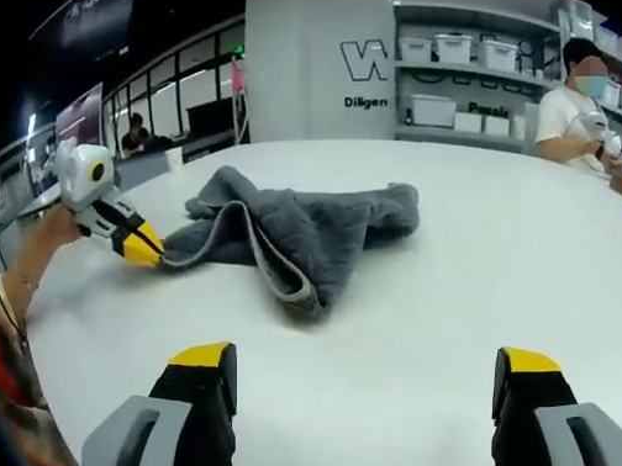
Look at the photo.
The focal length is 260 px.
Tell me how far into the scene the surface at (233, 215) sits, measured from the camera. Tell me briefly. About 31.4cm.
how far away is the surface at (203, 372) from the camera in this shot
Tell me briefly. 7.9cm, roughly.
Find the distance between the surface at (368, 126) and the camera. Tell me briefly. About 254.0cm.
Is the surface at (404, 159) or is the surface at (259, 252) the farther one from the camera? Answer in a sentence. I'd go with the surface at (404, 159).
Estimate the distance that separates the surface at (335, 35) and the surface at (444, 275). Answer in a sentence. The distance is about 291.1cm.
What is the Euclidean distance between the surface at (368, 126) and the surface at (404, 159)? Tell me briefly. Somewhere around 208.5cm.
Is the surface at (444, 275) or is the surface at (335, 35) the farther one from the camera? Answer in a sentence. The surface at (335, 35) is more distant.
